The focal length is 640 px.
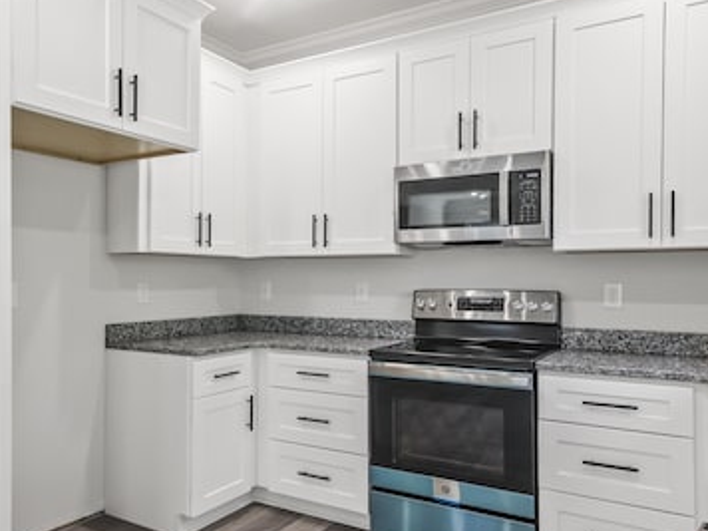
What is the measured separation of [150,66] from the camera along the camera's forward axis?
265 cm

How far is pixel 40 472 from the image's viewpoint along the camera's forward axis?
9.65 feet

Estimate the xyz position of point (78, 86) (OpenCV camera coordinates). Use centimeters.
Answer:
(-103, -67, 231)

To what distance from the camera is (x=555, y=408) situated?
2683 mm

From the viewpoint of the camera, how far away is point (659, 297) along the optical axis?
307cm

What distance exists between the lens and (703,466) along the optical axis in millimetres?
2426

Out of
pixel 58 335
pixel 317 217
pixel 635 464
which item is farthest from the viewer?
pixel 317 217

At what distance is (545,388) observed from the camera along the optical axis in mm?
2704

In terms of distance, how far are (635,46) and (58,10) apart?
7.59ft

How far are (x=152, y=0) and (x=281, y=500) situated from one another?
2551 millimetres

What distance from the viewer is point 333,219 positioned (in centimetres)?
354

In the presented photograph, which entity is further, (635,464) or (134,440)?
(134,440)

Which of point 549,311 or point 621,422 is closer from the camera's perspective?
point 621,422

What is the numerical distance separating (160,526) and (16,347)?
112 cm

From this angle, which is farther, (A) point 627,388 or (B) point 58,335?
(B) point 58,335

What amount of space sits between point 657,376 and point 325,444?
1.56m

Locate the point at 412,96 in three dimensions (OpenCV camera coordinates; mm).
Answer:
(286, -857, 3306)

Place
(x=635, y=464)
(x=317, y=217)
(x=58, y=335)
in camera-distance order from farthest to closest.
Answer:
1. (x=317, y=217)
2. (x=58, y=335)
3. (x=635, y=464)

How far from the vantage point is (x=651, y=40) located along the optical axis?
2.79 metres

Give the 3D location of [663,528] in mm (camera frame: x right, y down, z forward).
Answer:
(1156, 994, 2491)

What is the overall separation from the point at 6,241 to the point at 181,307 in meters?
1.78

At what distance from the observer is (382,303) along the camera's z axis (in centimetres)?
376

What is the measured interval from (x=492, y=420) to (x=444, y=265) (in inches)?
40.7
